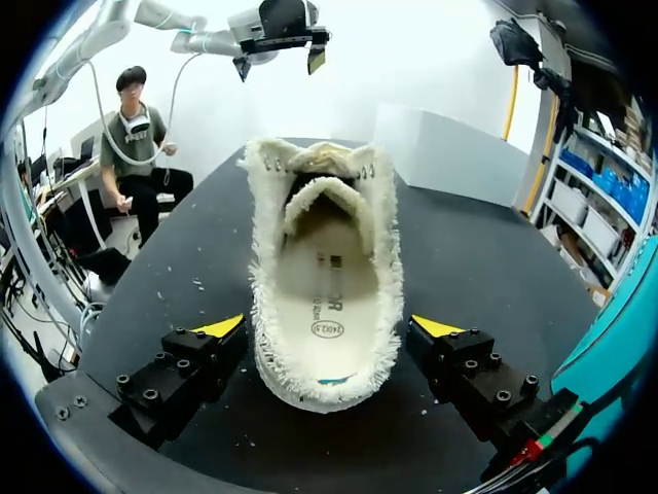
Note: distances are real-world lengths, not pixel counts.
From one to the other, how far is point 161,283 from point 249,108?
1559mm

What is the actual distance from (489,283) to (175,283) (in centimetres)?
29.5

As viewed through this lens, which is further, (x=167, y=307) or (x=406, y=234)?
(x=406, y=234)

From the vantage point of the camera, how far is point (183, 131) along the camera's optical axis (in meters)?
1.28

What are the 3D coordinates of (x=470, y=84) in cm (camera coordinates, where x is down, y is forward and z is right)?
(-123.7, 107.0, 109.3)

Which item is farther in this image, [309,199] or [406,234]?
[406,234]

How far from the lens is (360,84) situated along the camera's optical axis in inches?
46.93

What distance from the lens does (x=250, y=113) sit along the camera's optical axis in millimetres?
1283

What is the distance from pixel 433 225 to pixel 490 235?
10.6 centimetres

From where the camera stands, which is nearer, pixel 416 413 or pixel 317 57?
pixel 416 413

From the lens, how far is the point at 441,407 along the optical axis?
89 millimetres

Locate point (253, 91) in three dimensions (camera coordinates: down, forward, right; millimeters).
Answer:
(-1072, 1177, -531)

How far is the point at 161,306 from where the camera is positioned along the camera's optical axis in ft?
0.42

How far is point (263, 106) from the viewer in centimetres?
126.1

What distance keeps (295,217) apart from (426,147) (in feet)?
1.00

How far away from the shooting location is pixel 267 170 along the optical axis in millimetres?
125

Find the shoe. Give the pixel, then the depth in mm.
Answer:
(324, 206), 171 mm

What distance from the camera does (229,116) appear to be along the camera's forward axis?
1.28 meters
